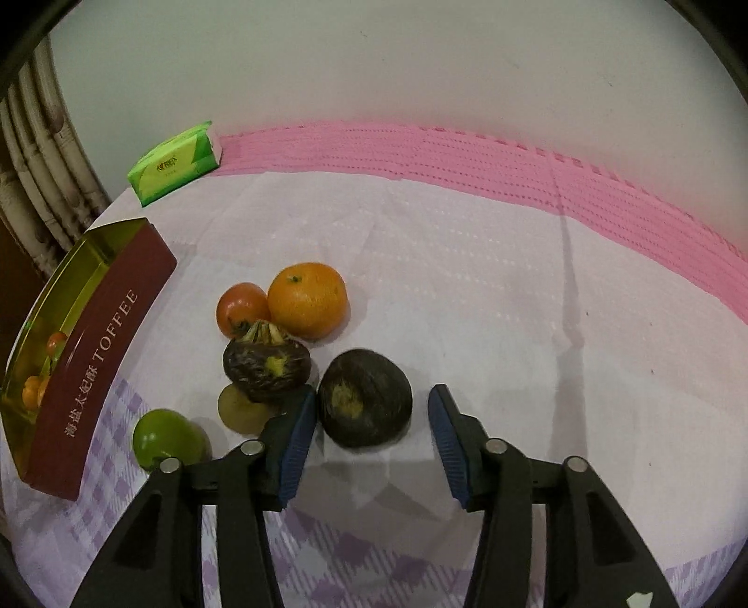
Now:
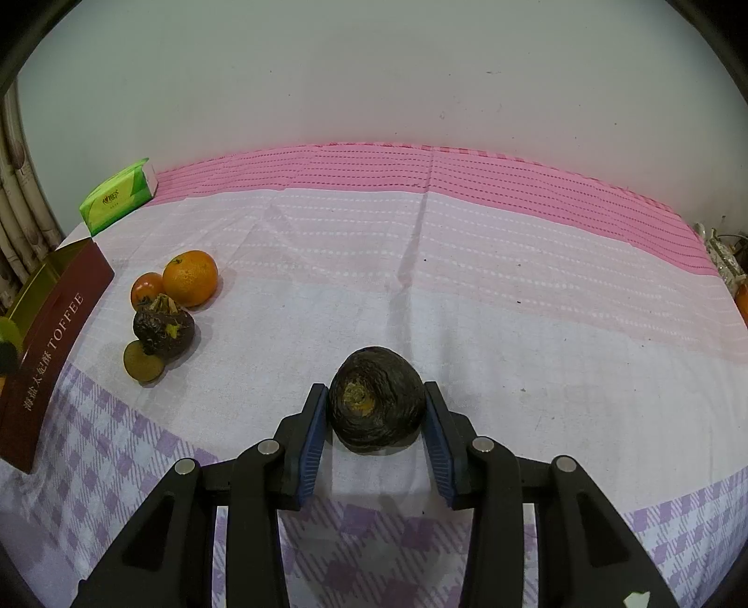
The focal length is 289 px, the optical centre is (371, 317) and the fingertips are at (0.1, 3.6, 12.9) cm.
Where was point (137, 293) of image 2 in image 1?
[229, 314]
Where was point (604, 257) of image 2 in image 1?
[704, 317]
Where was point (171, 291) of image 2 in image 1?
[286, 320]
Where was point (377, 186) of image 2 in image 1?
[509, 196]
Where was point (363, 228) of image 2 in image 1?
[513, 254]
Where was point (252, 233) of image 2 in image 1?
[375, 236]
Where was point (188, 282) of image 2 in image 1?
[314, 313]
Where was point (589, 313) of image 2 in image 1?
[697, 382]
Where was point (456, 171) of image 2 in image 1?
[580, 190]
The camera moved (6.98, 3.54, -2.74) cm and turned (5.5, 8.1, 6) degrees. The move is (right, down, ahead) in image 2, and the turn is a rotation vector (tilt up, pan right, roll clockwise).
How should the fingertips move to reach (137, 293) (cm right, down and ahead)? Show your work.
Match in image 1: (229, 314)
Lens distortion: too large to triangulate
Depth by eye ≈ 14.8 cm
Right of the camera ≈ -15.9 cm
Down from the camera ≈ -1.6 cm
From the fingertips = (right, down, depth) - fingertips = (-15.9, -1.6, 14.8) - (0.1, 3.6, 12.9) = (-16.0, -5.2, 1.9) cm
Between the fingers? no
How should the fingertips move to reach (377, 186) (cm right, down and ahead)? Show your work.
Match in image 1: (509, 196)
Lens distortion: too large to triangulate
Depth by eye ≈ 25.8 cm
Right of the camera ≈ 0.6 cm
Down from the camera ≈ -12.5 cm
From the fingertips = (right, down, depth) - fingertips = (0.6, -12.5, 25.8) - (0.1, 3.6, 12.9) = (0.5, -16.1, 12.9) cm
Between the fingers? no
